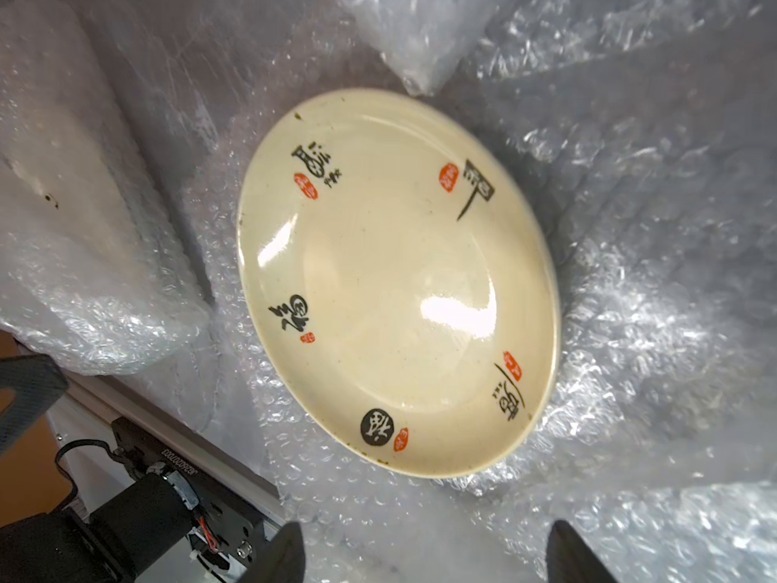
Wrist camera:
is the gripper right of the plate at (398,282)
yes
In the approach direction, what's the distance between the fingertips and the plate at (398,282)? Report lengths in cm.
About 10.2cm along the axis.
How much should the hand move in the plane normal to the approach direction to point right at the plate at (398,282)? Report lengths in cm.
You'd move 1.4cm to the left and 2.1cm up.
